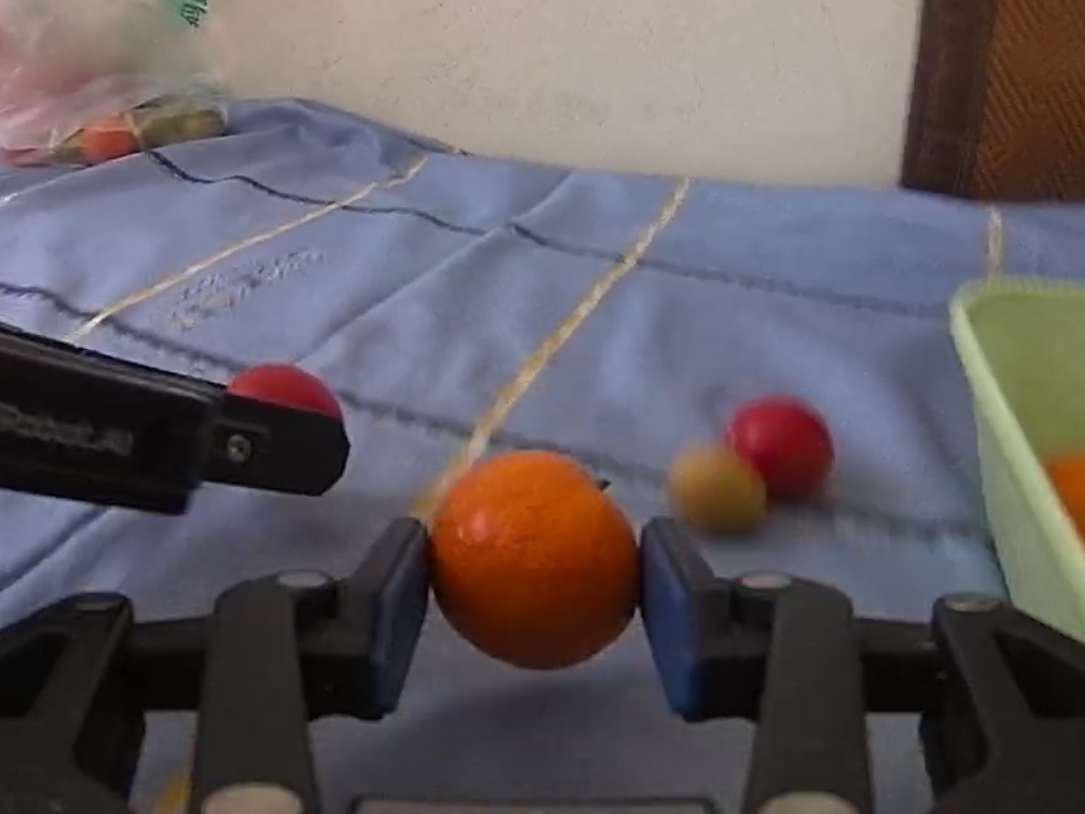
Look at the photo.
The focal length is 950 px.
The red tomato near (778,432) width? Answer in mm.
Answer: 28mm
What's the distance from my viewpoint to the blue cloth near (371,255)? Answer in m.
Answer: 0.394m
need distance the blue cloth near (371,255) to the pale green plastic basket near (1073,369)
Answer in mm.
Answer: 273mm
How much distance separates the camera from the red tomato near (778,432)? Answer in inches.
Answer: 9.2in
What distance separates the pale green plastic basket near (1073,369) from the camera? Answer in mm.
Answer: 239mm
